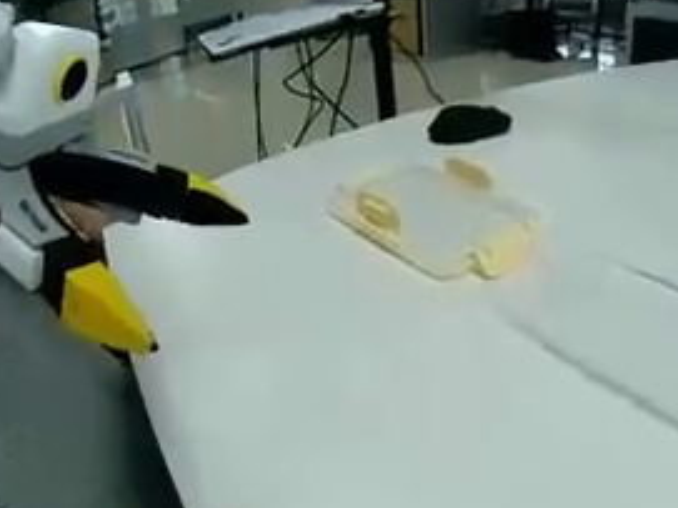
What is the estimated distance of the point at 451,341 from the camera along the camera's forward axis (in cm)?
30.4

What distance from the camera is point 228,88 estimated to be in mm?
4052

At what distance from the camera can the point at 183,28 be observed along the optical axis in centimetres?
526.6

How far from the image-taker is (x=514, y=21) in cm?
452.3

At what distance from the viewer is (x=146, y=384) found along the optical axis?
324 mm

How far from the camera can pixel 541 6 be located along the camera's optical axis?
4.45 metres

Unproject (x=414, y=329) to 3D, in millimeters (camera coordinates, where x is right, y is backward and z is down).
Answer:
(46, -322, 47)

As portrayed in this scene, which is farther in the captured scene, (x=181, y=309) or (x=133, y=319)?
(x=181, y=309)

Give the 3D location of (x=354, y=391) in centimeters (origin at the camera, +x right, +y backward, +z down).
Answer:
(0.6, -28.5, 7.5)

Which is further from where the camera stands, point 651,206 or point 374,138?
point 374,138

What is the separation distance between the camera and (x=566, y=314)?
11.97 inches

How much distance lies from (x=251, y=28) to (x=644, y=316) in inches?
28.42

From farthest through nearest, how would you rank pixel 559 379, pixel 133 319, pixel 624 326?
pixel 624 326 > pixel 559 379 > pixel 133 319

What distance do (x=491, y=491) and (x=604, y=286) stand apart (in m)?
0.18

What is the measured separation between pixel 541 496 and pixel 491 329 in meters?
0.12

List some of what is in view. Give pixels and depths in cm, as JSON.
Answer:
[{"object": "lid", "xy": [436, 213], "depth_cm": 44.3}]

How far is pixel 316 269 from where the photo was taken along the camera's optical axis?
1.324ft

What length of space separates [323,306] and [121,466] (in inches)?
6.77
